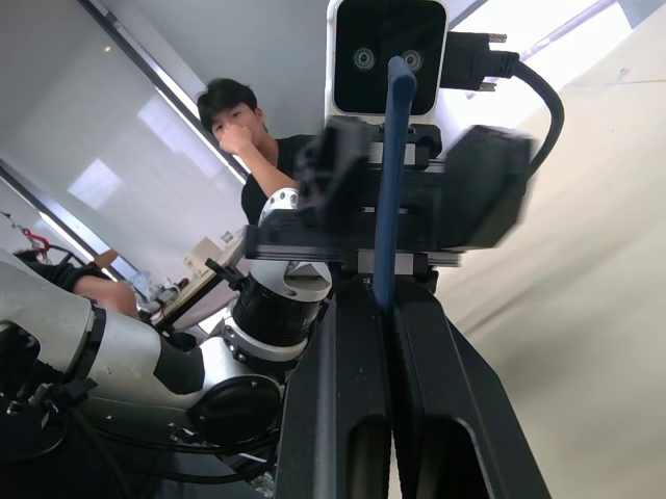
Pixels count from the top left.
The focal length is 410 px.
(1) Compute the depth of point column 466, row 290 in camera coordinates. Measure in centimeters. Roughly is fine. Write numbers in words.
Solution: Thirty-six centimetres
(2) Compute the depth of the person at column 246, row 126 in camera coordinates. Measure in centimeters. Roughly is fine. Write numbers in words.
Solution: One hundred six centimetres
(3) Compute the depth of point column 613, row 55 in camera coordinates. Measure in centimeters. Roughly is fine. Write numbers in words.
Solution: Fifty-five centimetres
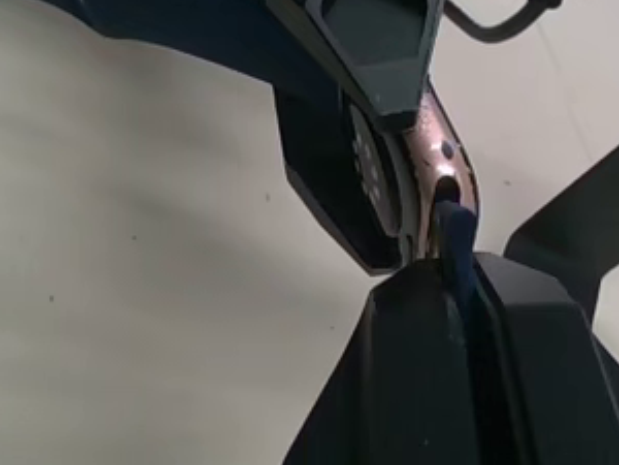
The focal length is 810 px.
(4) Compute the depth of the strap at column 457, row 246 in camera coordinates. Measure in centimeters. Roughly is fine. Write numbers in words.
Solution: Nine centimetres
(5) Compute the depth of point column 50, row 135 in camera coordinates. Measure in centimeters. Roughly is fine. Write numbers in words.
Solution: Twenty-three centimetres
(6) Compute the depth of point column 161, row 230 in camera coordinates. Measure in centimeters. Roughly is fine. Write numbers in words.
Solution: Twenty-four centimetres
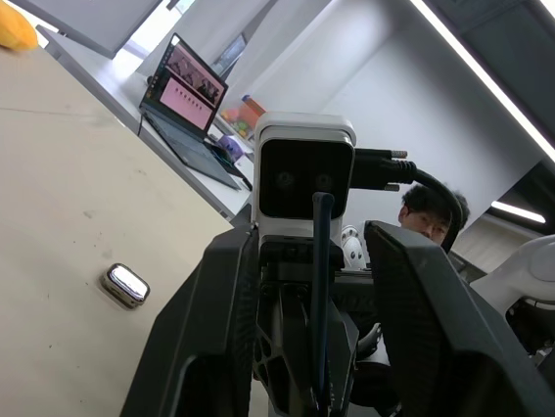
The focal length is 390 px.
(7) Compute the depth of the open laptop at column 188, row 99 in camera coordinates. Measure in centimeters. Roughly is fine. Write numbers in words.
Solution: One hundred eighteen centimetres
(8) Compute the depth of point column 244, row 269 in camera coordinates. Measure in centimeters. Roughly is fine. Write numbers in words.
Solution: Seven centimetres
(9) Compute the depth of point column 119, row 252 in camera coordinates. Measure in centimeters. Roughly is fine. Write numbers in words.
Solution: Thirty-four centimetres
